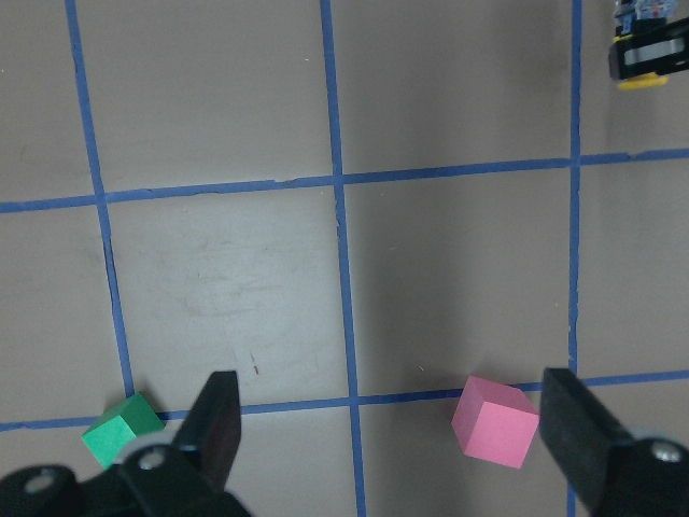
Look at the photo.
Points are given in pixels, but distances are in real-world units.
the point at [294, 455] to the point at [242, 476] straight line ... 6 centimetres
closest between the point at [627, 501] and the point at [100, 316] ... the point at [627, 501]
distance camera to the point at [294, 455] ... 55 centimetres
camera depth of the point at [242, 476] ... 56 centimetres
